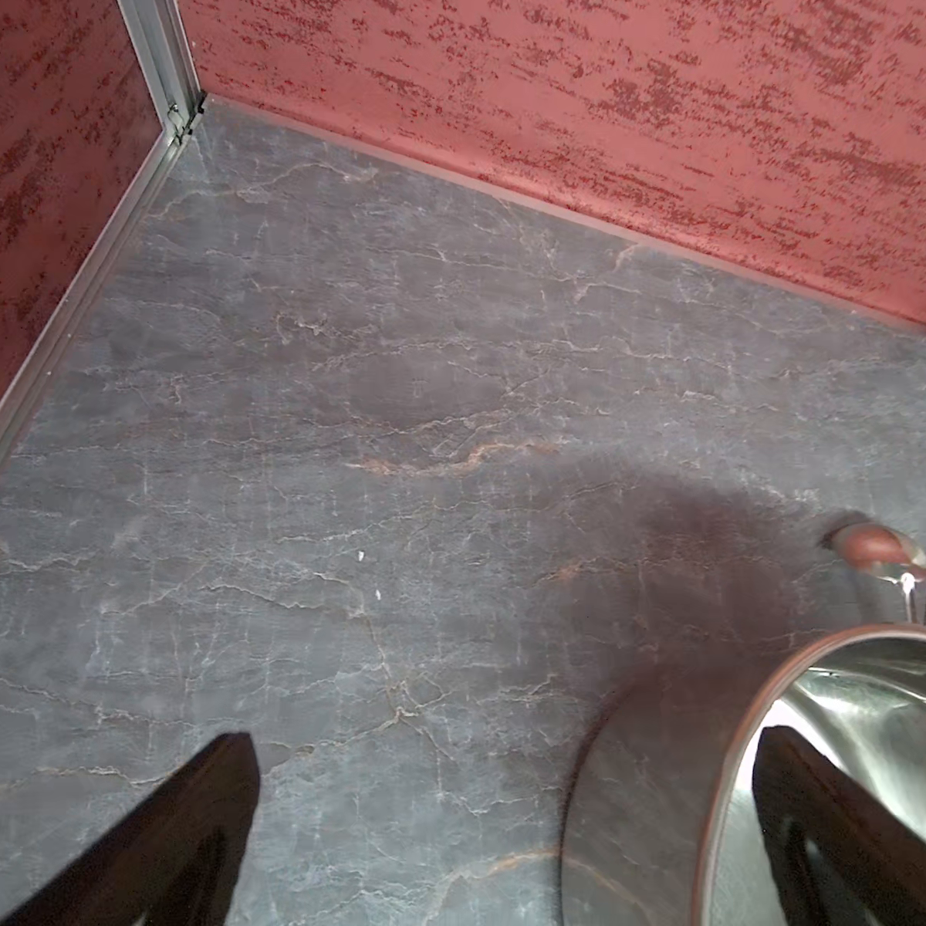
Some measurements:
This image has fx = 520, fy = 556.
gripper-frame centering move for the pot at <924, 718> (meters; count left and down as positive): -0.263, 0.194
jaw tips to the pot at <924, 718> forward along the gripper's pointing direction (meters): 0.159
